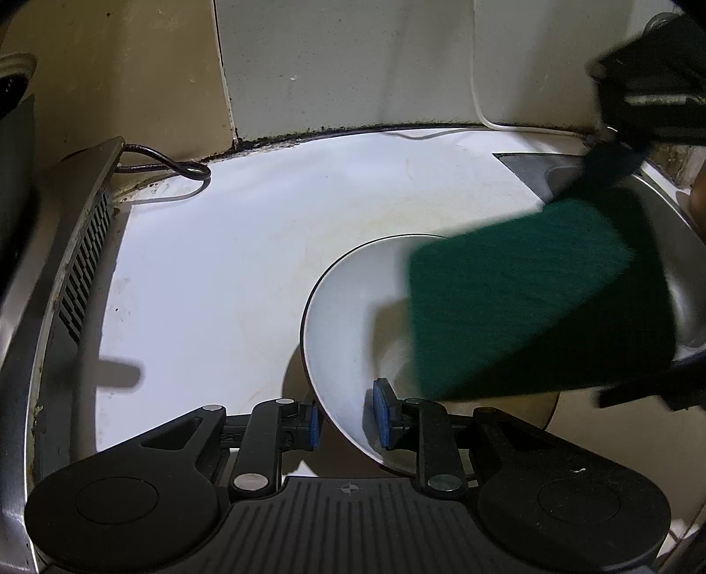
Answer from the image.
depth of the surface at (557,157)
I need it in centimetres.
36.2 cm
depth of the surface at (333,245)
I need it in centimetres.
24.2 cm
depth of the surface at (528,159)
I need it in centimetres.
34.6 cm
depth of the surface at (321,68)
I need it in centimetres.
27.5 cm
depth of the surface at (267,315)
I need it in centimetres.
20.7 cm
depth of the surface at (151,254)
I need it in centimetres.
23.7 cm
